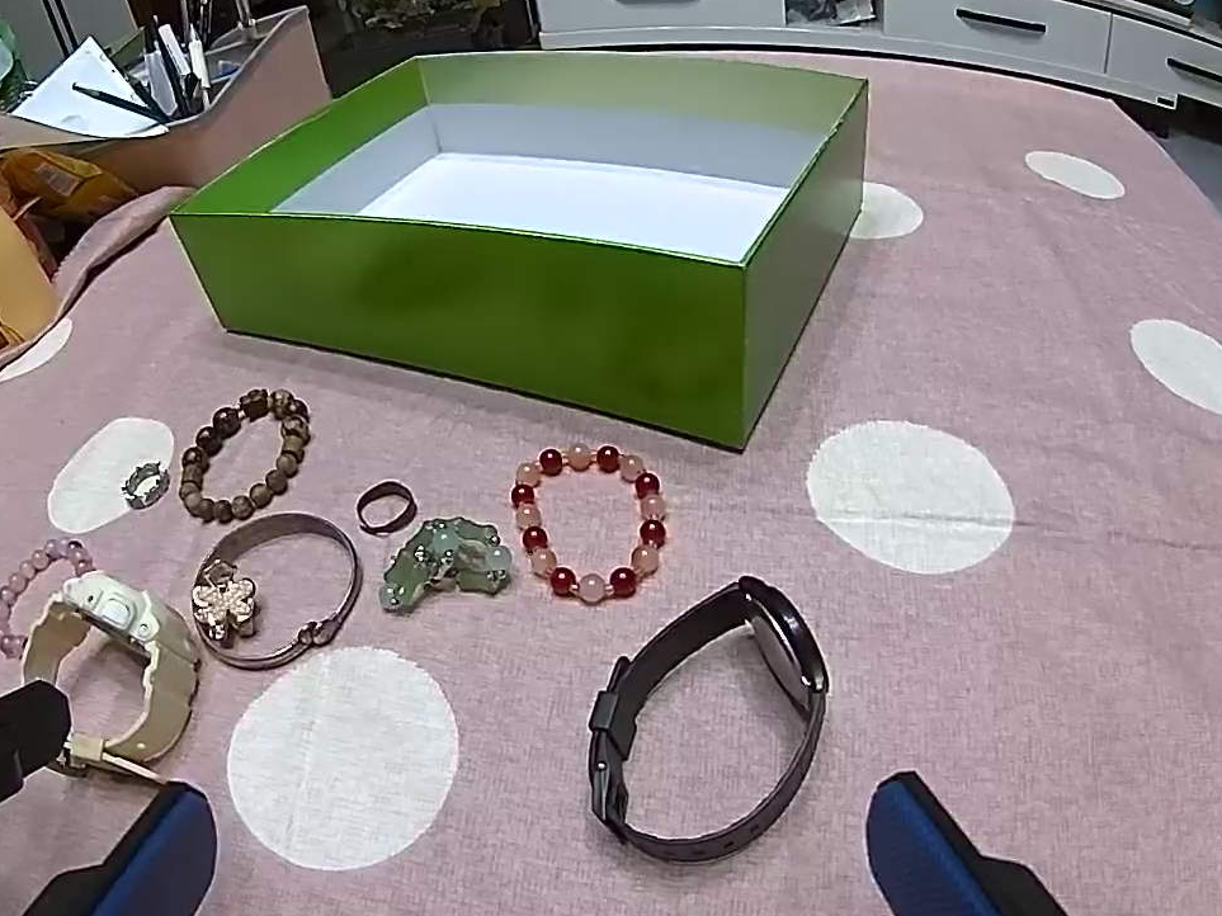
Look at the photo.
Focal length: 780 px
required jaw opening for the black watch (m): 0.066
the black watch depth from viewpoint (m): 0.199
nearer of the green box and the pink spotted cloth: pink spotted cloth
